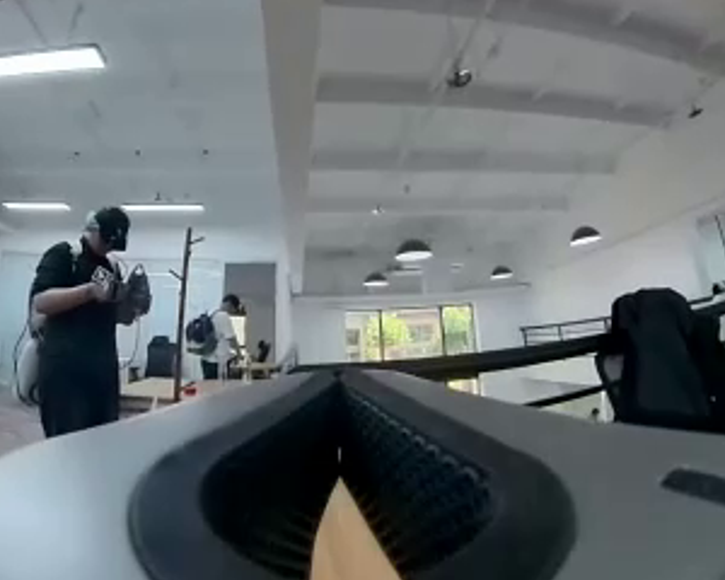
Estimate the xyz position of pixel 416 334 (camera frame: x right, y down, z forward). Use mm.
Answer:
(942, 789, 6470)

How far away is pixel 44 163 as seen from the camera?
4176mm

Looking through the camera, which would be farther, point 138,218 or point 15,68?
point 138,218

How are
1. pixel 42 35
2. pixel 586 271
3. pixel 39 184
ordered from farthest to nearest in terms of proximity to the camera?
1. pixel 586 271
2. pixel 39 184
3. pixel 42 35

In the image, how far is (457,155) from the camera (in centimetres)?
494.4

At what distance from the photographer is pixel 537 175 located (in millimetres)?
5527

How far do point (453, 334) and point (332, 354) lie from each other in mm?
2103

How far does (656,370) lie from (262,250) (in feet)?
16.530

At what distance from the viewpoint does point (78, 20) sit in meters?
1.948

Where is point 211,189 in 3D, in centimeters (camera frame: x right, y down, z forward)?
(-233.5, -148.2, 517.2)

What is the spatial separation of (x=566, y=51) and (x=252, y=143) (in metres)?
3.868

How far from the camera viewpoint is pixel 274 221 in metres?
5.404

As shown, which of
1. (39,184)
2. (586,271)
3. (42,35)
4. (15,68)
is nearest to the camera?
(15,68)

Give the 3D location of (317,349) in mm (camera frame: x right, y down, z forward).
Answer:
(-728, 991, 6123)

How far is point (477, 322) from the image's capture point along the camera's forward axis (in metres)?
6.740

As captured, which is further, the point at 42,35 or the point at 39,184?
the point at 39,184

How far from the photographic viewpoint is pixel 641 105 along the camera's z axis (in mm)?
3882

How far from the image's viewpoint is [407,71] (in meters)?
3.227

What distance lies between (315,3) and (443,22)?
2313 mm

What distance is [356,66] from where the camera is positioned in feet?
10.188

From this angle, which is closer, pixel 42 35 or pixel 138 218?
pixel 42 35

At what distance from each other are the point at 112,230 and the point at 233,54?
2.137 meters

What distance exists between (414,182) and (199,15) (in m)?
3.914
